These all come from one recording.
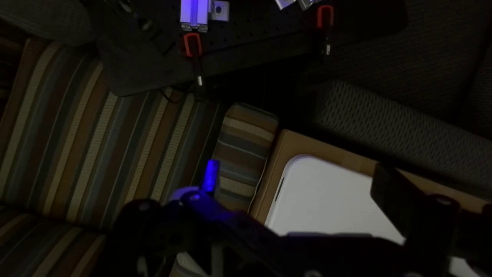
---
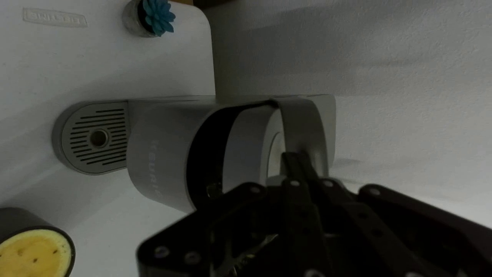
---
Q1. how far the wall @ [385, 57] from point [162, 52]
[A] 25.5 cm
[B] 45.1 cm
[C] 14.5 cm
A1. B

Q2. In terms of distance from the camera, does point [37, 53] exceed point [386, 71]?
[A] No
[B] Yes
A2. A

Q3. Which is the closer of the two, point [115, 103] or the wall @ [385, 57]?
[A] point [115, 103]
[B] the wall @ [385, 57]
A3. A

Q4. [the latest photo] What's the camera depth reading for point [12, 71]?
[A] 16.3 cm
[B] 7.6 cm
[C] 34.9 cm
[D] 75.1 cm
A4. C

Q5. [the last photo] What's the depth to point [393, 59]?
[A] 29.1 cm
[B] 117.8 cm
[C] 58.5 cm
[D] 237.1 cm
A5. C

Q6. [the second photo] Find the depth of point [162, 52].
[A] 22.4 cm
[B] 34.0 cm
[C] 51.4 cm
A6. C

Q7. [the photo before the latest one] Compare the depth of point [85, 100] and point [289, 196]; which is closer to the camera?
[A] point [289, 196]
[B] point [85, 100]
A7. A

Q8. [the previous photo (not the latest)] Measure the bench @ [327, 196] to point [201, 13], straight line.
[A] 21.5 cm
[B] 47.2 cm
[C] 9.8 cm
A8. B

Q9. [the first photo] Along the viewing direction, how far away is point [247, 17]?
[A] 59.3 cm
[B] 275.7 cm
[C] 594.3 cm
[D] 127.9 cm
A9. A

